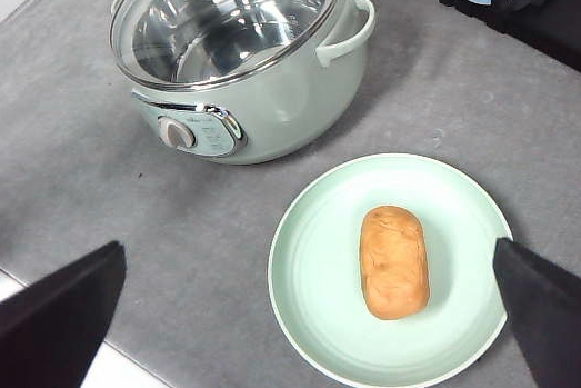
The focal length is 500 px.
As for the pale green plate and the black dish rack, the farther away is the black dish rack.
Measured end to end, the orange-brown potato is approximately 8.7 cm.
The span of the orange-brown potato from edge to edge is 5.0 cm.
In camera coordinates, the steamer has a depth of 59.6 cm.
